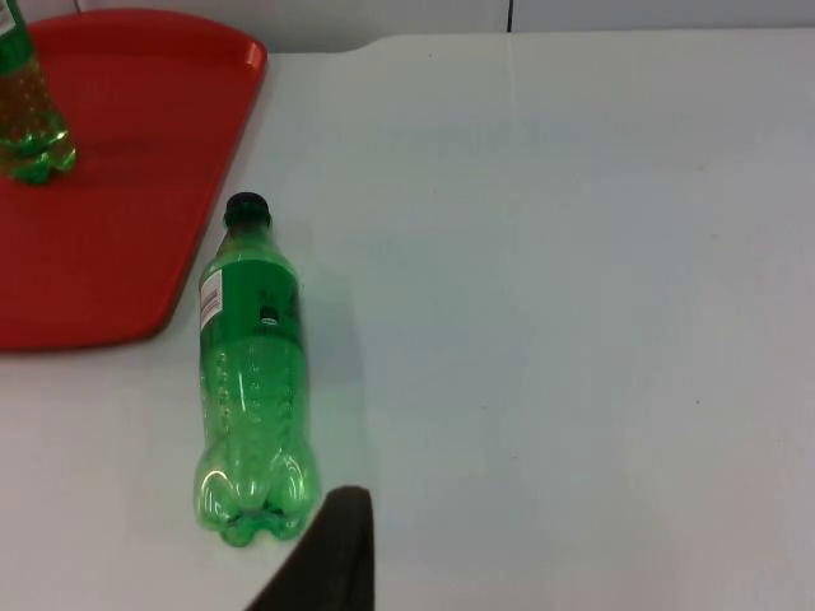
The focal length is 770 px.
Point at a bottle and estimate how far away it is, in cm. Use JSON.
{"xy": [256, 477], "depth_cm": 38.2}
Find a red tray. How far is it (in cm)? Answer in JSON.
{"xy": [154, 88], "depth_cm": 66.9}
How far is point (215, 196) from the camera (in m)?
0.578
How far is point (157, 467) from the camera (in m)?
0.435
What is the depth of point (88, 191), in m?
0.584
